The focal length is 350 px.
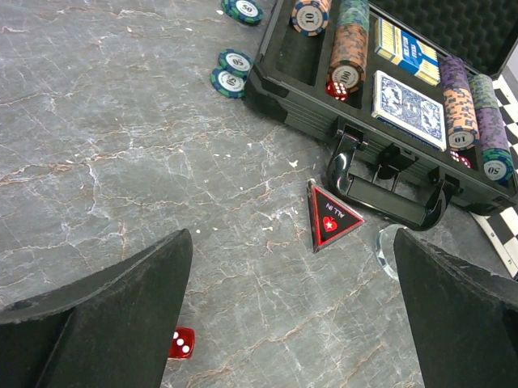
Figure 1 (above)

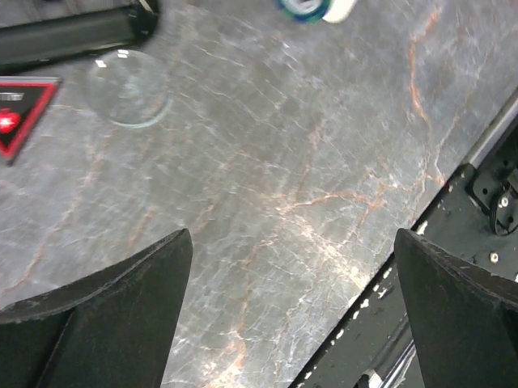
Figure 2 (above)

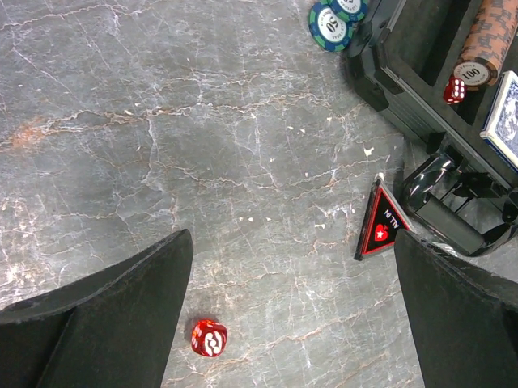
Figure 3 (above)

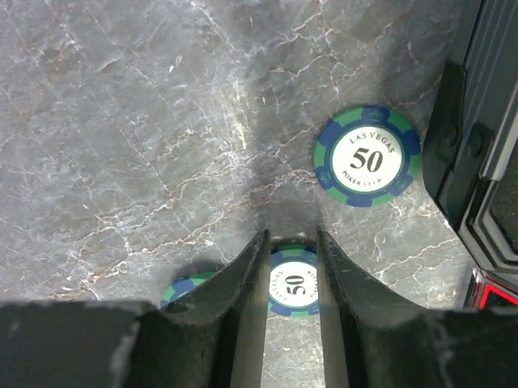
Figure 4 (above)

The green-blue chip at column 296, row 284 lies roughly 0.025 metres from the fingertips.
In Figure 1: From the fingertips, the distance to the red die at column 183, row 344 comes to 0.118 metres.
